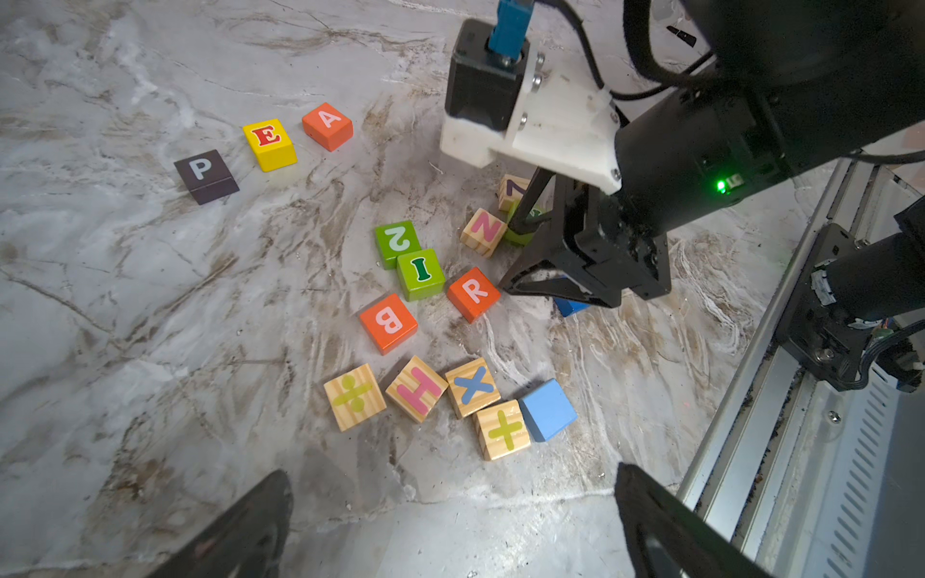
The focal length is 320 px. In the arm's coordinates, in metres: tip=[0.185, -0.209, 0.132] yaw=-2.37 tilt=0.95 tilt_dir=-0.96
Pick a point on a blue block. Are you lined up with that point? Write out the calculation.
Blue block: pixel (547, 410)
Where the gripper would land if lowered straight down: (416, 479)
Offset right in the picture: about 0.086 m
Offset up in the picture: about 0.038 m
Picture right, in the arm's axes = (cos(yaw), sin(yaw)) = (cos(-2.37), sin(-2.37)) = (-0.717, -0.697)
Picture up, in the arm's axes = (-sin(yaw), cos(yaw)) = (0.697, -0.717)
Move = offset right * picture right + offset up * picture up = 0.086 * (-0.717, -0.697) + 0.038 * (0.697, -0.717) = (-0.035, -0.087) m
New position = tip + move = (0.185, -0.209) + (-0.035, -0.087) = (0.150, -0.296) m
Distance to move = sqrt((-0.035)^2 + (-0.087)^2) = 0.094 m
Lined up (within 0.02 m)? 0.094 >= 0.02, so no
